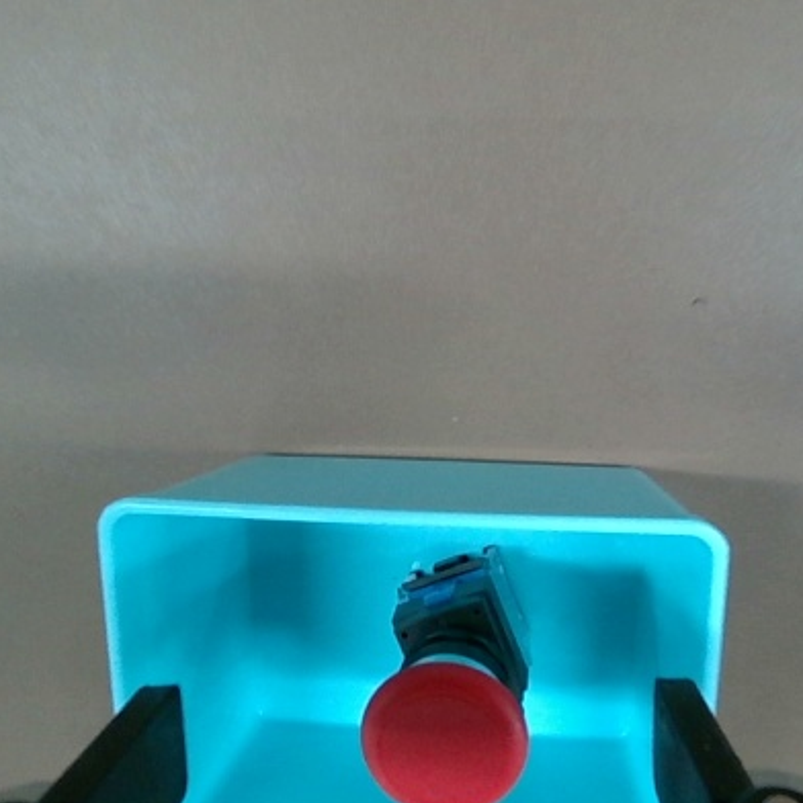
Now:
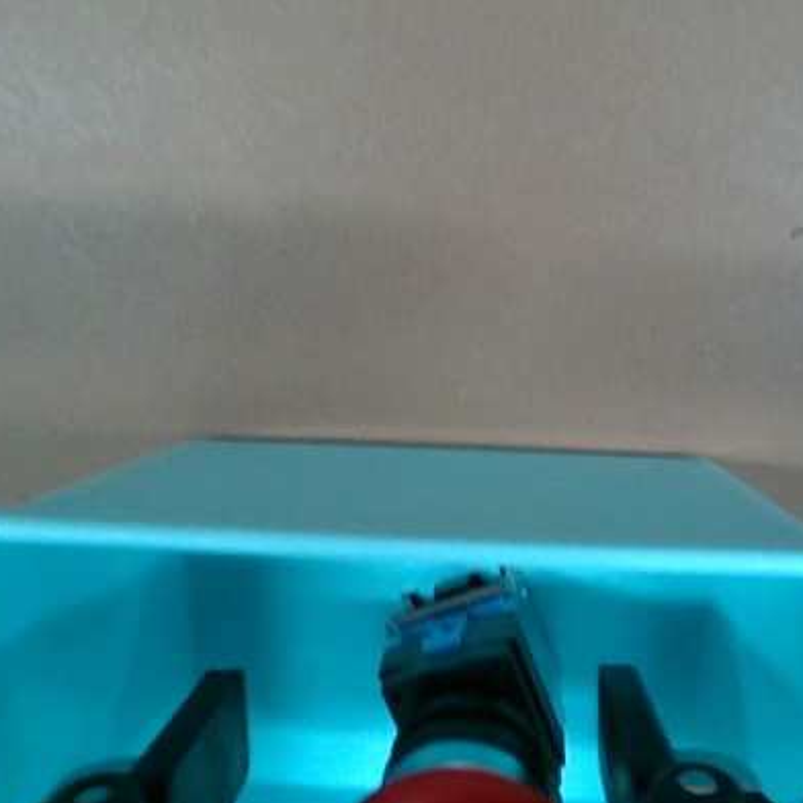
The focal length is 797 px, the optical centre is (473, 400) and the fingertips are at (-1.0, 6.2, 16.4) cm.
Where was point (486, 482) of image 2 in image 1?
[468, 481]
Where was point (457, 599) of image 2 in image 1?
[450, 570]
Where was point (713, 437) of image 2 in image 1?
[640, 451]
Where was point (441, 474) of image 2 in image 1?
[437, 476]
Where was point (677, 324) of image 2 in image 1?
[611, 368]
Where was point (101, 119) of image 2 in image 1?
[176, 201]
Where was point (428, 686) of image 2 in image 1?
[427, 627]
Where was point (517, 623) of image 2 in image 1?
[491, 582]
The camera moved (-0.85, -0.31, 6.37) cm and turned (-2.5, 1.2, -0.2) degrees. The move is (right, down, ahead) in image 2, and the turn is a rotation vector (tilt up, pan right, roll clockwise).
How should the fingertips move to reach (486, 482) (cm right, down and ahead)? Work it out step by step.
Same point in image 1: (468, 481)
Lens distortion: small
Without the rotation = (468, 481) rotated by (2.5, -1.2, 0.2) degrees = (451, 446)
Disparity in y = 446 - 482 = -36 px
Pixels from centre = 446 - 400 = 46 px
Depth = (focal length * move down - pixels from centre * move ahead) / disparity = (797 * (-0.31) - 46 * 6.37) / (-36) = (-247.07 - 293.02) / (-36) = -540.09 / (-36) = 15.0 cm
Right of the camera = (x - centre x) * depth / focal length = (486 - 473) * 15.0 / 797 = 0.2 cm
Down from the camera = (y - centre y) * depth / focal length = (482 - 400) * 15.0 / 797 = 1.5 cm
From the fingertips = (right, down, depth) - fingertips = (0.2, 1.5, 15.0) - (-1.0, 6.2, 16.4) = (1.2, -4.7, -1.4) cm
If I closed now, would that point be between the fingertips? no
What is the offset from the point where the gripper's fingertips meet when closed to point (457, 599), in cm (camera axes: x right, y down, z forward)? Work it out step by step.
Same point in image 1: (450, 570)
Lens distortion: small
Without the rotation = (450, 570) rotated by (2.5, -1.2, 0.2) degrees = (433, 534)
Disparity in y = 534 - 599 = -65 px
Pixels from centre = 534 - 400 = 134 px
Depth = (focal length * move down - pixels from centre * move ahead) / disparity = (797 * (-0.31) - 134 * 6.37) / (-65) = (-247.07 - 853.58) / (-65) = -1100.65 / (-65) = 16.9 cm
Right of the camera = (x - centre x) * depth / focal length = (457 - 473) * 16.9 / 797 = -0.3 cm
Down from the camera = (y - centre y) * depth / focal length = (599 - 400) * 16.9 / 797 = 4.2 cm
From the fingertips = (right, down, depth) - fingertips = (-0.3, 4.2, 16.9) - (-1.0, 6.2, 16.4) = (0.7, -2.0, 0.5) cm
If I closed now, would that point be between the fingertips? no
